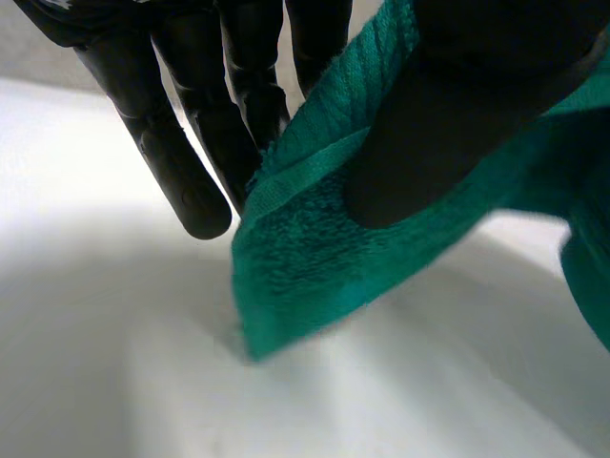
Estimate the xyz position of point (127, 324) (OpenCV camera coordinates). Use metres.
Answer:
(-0.110, 0.057, 0.229)

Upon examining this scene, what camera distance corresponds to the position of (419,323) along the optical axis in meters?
0.343

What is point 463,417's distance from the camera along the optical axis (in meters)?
0.275

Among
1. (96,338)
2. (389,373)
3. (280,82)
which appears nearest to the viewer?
(96,338)

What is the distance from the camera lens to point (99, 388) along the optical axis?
0.193 metres

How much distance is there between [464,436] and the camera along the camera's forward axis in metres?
0.262

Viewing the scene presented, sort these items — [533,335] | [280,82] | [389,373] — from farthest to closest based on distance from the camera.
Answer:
1. [280,82]
2. [533,335]
3. [389,373]

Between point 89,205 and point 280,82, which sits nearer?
point 89,205

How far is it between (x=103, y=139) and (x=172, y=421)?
32.1cm

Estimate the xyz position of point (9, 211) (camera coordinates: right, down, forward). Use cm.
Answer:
(-20.8, -1.5, 25.9)

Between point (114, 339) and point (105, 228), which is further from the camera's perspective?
point (105, 228)

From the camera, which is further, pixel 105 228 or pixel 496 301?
pixel 496 301

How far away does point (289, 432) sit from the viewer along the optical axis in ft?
0.705

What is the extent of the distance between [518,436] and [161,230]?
12.64 inches

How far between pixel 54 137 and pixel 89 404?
29.0 cm

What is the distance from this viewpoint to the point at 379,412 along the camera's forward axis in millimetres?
252

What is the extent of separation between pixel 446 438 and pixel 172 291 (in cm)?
21.6

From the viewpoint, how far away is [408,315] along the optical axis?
0.347 metres

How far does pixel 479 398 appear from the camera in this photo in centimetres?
29.5

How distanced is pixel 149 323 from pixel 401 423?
0.180 metres

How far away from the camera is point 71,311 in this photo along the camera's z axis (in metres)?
0.221

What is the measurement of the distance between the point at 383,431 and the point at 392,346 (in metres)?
0.077

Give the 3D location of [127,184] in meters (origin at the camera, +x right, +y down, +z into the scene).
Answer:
(-0.165, -0.044, 0.344)
